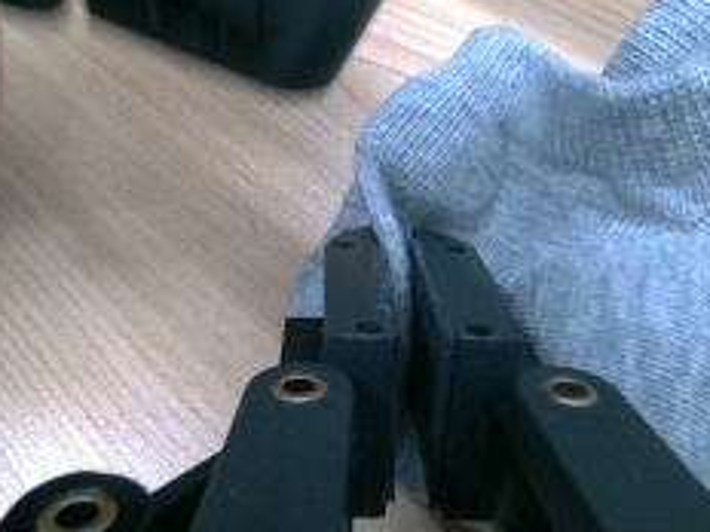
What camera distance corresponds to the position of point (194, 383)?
12.1cm

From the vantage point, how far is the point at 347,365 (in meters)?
0.076

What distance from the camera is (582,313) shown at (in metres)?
0.083

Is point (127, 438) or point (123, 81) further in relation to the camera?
point (123, 81)

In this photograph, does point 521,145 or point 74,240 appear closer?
point 521,145

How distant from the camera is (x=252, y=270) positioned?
0.133 metres

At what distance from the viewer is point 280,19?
0.092 metres

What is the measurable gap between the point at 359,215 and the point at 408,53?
0.072m

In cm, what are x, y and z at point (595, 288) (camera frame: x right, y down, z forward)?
(3.0, 0.3, 8.4)

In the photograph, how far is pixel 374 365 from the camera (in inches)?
2.97

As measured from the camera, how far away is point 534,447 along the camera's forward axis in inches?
2.53

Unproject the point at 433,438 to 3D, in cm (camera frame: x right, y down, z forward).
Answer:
(0.9, 2.1, 8.0)

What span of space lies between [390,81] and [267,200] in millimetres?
42

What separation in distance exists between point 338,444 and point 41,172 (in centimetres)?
12.2

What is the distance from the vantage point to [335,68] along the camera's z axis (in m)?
0.102

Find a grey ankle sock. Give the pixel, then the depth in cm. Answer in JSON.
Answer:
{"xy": [671, 203], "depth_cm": 9.3}

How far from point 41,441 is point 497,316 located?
3.46 inches

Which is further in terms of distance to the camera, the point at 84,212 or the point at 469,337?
the point at 84,212
